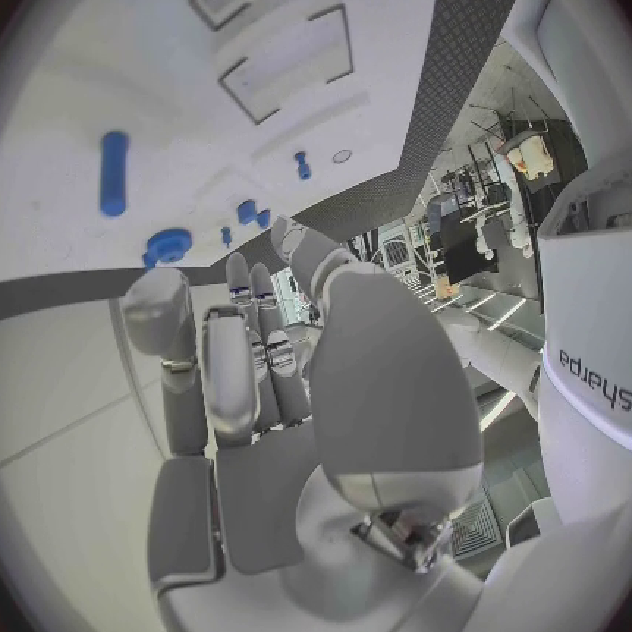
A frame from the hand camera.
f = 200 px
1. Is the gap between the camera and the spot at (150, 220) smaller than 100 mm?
No.
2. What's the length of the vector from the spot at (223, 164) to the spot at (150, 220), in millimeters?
99
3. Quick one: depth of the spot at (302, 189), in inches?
9.3
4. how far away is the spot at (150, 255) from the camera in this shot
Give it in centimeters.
19.0
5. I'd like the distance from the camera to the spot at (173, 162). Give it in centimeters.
11.0
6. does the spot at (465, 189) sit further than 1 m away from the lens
Yes.
